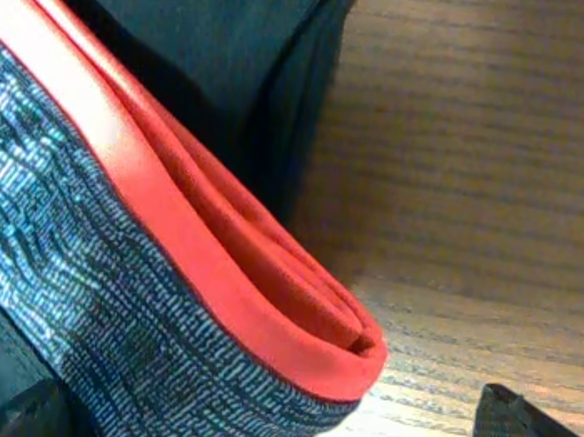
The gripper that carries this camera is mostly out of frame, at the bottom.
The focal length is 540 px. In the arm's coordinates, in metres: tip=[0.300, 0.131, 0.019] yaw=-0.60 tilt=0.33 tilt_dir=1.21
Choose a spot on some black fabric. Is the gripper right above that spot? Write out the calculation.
Black fabric: pixel (216, 5)
Where the gripper would land: (270, 426)
Gap right in the image ≈ -0.014 m
Gap up in the image ≈ 0.079 m
Image right, in the arm's axes = (cos(yaw), sin(yaw)) = (cos(-0.60), sin(-0.60)) = (0.825, -0.565)
Image up, in the arm's axes = (-sin(yaw), cos(yaw)) = (0.565, 0.825)
Move = gap right × image right + gap up × image up = -0.014 × (0.825, -0.565) + 0.079 × (0.565, 0.825) = (0.033, 0.073) m
Target = tip + move = (0.300, 0.131) + (0.033, 0.073) = (0.333, 0.204) m
Distance to move = √(0.033² + 0.073²) = 0.080 m
Lined up (within 0.02 m)? 0.080 ≥ 0.02, so no
